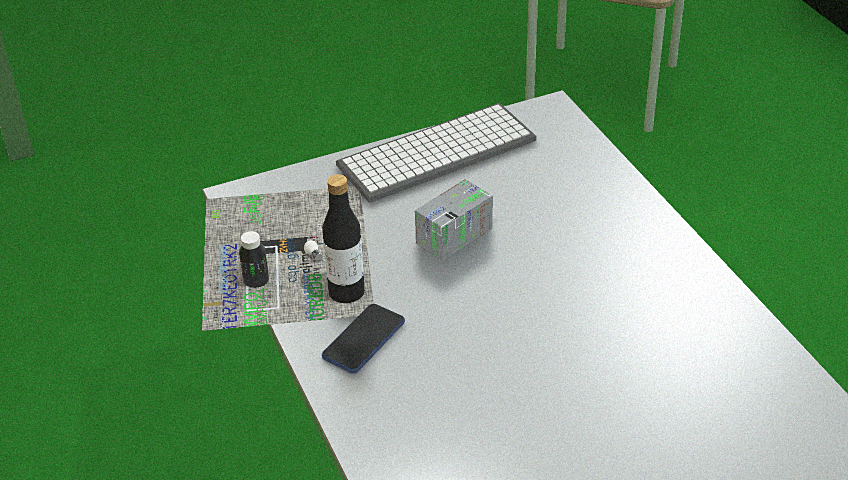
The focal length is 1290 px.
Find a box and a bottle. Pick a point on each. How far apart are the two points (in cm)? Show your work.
Box: at (454, 219), depth ≈ 214.8 cm
Bottle: at (342, 245), depth ≈ 202.6 cm
Difference in the image plane ≈ 18.4 cm
Depth difference = 214.8 − 202.6 = 12.2 cm
Distance = √(difference in the image plane² + depth difference²) = √(18.4² + 12.2²) = 22.1 cm
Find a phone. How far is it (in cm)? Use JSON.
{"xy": [363, 338], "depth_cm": 203.2}
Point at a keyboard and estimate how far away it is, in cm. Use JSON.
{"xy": [434, 151], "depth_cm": 238.9}
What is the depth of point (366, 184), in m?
2.319
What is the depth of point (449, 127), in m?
2.446
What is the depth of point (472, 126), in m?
2.449
